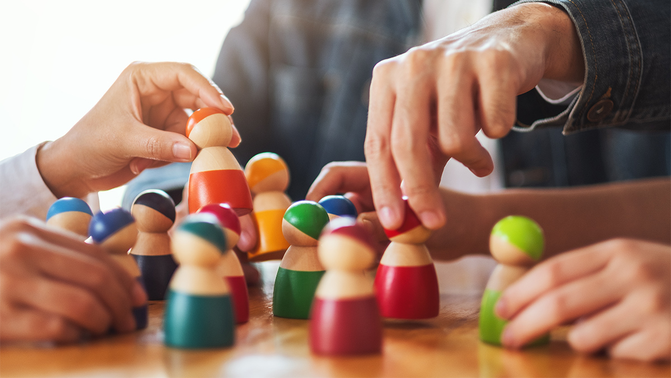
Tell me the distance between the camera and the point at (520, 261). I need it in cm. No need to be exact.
48 centimeters
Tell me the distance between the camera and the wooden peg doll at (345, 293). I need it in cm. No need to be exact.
44 centimeters
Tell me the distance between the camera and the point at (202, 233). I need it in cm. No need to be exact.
44 centimeters
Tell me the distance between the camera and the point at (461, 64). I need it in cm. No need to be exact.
53 centimeters
